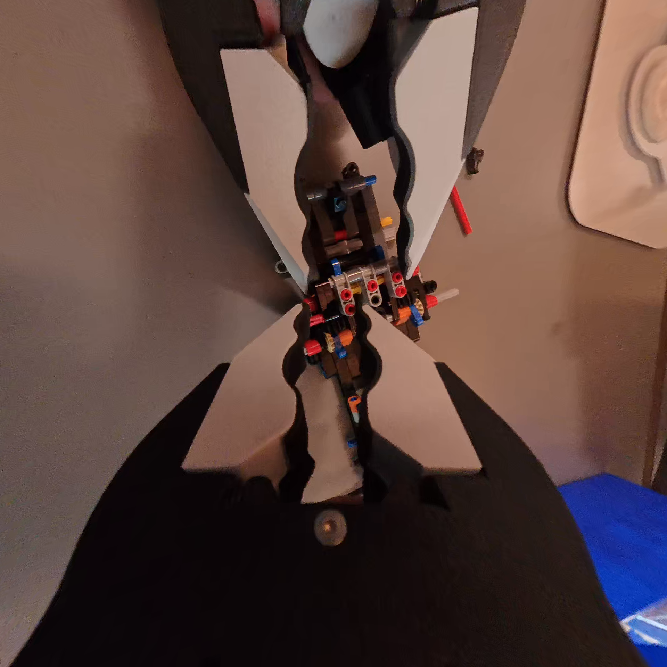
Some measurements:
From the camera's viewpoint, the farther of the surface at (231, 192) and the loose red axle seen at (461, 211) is the loose red axle seen at (461, 211).
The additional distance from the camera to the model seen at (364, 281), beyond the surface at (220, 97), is 0.064 m.
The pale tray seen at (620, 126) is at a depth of 0.240 m.
